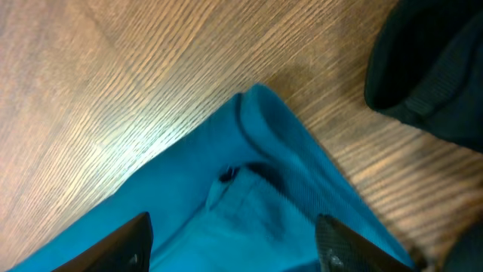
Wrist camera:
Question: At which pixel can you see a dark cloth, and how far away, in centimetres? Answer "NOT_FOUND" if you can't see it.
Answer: [430, 68], 9.4 centimetres

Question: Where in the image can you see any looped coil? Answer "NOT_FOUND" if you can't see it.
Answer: NOT_FOUND

